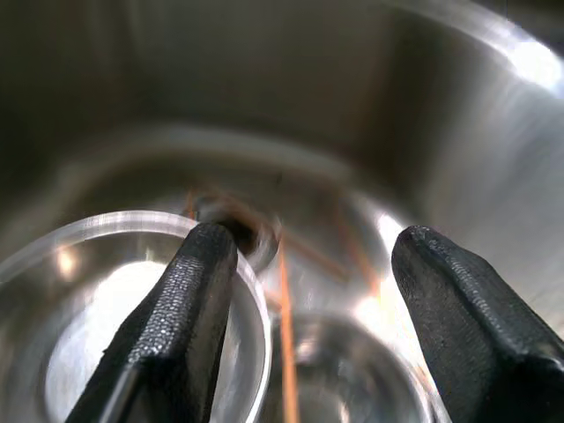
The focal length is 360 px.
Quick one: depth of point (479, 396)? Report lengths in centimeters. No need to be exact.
6 cm.
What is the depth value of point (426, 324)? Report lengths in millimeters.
82 mm.
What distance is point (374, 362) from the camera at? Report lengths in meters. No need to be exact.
0.27 m.
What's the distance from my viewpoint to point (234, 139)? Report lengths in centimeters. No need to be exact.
40 cm.
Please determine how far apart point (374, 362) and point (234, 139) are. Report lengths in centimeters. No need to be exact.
26 cm.
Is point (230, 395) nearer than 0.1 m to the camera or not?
Nope.
